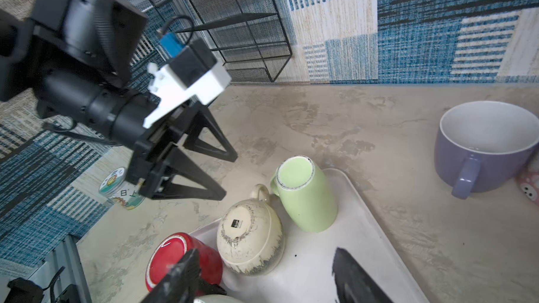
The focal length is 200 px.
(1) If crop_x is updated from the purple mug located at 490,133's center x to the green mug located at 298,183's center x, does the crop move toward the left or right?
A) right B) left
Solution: B
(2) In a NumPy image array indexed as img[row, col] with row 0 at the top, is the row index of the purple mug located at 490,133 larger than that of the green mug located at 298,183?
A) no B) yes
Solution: A
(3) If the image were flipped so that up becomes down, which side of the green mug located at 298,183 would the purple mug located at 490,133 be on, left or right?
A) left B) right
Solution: B
